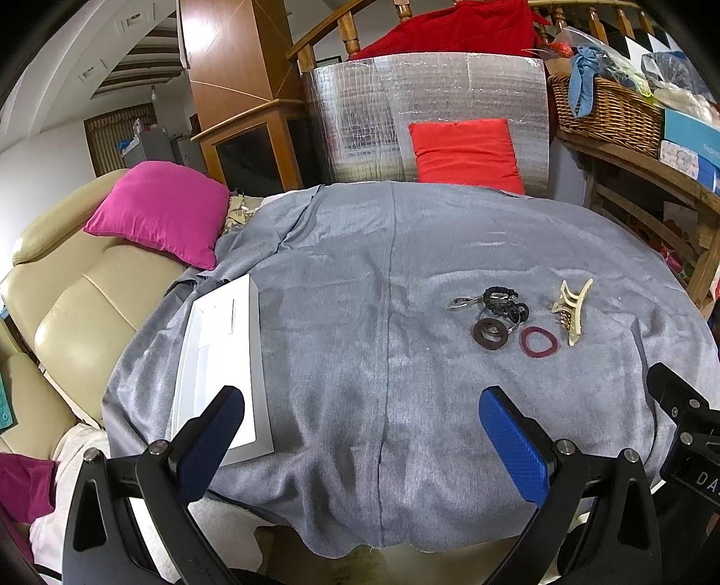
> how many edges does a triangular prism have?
Nine edges
> How distant is the point at pixel x=221, y=356 from the surface at x=507, y=333?
It comes to 42.8 centimetres.
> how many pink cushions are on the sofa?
There is one pink cushion on the sofa.
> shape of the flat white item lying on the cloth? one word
Rectangular
> I'm wondering how far the silver foil panel at pixel x=428, y=95 is from the grey cloth at pixel x=360, y=279.
Approximately 91.0 centimetres.
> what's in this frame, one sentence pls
A two-jawed gripper faces a grey cloth-covered surface holding hair accessories and a flat white item, with a cream sofa, cushions and a wicker basket around it.
